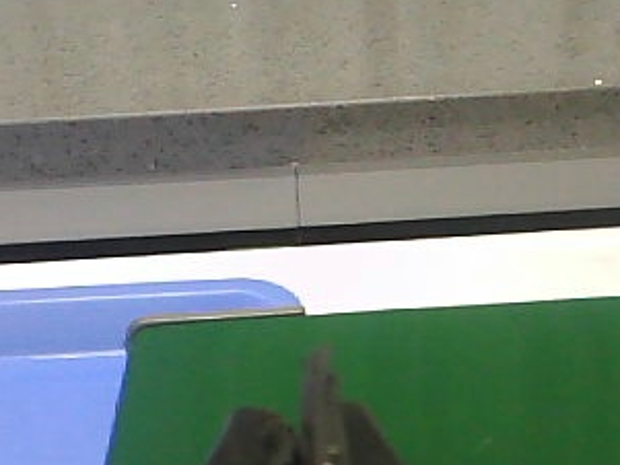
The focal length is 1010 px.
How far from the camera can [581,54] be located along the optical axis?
24.76 inches

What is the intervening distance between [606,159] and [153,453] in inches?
14.14

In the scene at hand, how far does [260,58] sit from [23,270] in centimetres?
20.0

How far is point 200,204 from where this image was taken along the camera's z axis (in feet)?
2.03

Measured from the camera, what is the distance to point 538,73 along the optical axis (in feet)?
1.99

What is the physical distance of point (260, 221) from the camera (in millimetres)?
629

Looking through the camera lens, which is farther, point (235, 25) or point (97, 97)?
point (235, 25)

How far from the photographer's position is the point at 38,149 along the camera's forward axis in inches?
23.13

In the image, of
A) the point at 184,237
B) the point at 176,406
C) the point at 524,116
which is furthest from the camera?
the point at 184,237

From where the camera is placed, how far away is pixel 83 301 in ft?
1.73

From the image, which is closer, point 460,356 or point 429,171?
point 460,356

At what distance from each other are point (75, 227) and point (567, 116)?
0.30 meters

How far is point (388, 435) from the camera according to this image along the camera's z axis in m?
0.38

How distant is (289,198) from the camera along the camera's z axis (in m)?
0.62

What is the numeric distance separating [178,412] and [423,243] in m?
0.27

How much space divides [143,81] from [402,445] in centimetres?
33.5

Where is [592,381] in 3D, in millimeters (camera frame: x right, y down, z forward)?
(110, 58, 396)

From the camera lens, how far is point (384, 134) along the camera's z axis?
1.948ft

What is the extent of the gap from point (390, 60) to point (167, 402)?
0.32m

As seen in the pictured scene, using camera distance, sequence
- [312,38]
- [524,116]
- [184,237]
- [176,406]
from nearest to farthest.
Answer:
[176,406] → [524,116] → [184,237] → [312,38]

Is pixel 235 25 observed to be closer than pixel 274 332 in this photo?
No

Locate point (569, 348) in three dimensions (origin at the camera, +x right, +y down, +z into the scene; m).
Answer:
(0.106, 0.048, 0.415)

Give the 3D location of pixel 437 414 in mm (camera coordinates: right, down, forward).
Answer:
(49, 70, 385)
